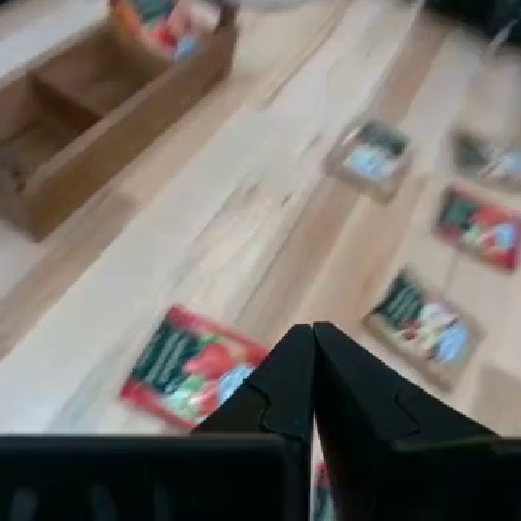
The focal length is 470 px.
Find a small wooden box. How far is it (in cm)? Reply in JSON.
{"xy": [32, 143], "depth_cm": 33.2}
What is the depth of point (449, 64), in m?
0.527
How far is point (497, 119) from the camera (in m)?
0.493
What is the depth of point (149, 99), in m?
0.330
